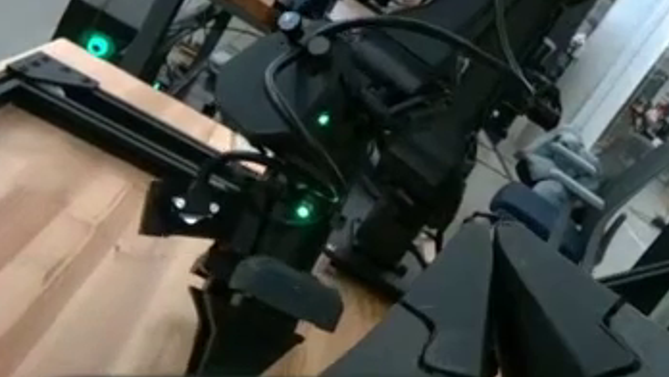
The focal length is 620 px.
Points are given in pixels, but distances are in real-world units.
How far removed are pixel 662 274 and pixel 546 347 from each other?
0.64 metres

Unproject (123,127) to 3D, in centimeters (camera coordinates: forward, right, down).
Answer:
(61.7, -19.1, -5.8)

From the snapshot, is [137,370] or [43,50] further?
[43,50]

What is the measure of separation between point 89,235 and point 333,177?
217 mm

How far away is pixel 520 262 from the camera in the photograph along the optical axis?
8.5 centimetres

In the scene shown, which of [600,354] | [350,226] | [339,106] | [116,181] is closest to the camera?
[600,354]

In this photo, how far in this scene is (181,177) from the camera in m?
0.61

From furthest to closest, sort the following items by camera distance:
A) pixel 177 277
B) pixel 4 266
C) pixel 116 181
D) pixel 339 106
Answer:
pixel 116 181 → pixel 177 277 → pixel 4 266 → pixel 339 106

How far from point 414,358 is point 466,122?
50.7 cm

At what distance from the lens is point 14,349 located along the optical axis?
38.5 centimetres

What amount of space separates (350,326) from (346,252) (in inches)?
3.52

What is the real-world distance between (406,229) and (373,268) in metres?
0.05

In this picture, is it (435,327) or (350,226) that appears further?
(350,226)

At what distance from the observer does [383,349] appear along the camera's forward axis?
64 mm

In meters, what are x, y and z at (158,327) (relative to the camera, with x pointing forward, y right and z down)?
(0.451, -0.115, 0.093)

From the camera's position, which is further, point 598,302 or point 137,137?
point 137,137

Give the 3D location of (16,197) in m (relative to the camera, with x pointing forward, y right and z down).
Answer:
(0.491, -0.224, 0.005)

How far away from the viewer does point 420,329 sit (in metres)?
0.07

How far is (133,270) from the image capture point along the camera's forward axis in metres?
0.49

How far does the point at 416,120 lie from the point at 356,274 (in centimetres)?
26.6

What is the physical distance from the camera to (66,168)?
0.55 metres

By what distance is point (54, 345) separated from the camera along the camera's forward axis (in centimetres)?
39.9

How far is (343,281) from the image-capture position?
620mm
